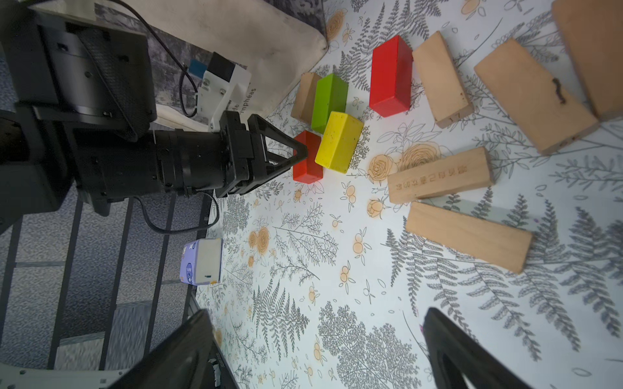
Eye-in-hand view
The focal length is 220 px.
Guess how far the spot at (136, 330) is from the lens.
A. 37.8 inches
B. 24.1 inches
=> B. 24.1 inches
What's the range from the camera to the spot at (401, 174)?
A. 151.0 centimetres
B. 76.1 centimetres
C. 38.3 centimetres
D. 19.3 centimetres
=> D. 19.3 centimetres
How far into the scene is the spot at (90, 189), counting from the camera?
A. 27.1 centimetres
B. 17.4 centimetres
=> B. 17.4 centimetres
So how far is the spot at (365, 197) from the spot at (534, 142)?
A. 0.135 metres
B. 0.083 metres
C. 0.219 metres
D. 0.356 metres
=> A. 0.135 metres
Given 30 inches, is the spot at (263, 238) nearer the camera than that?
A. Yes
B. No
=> A. Yes
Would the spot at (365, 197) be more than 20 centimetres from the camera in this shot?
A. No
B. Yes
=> B. Yes
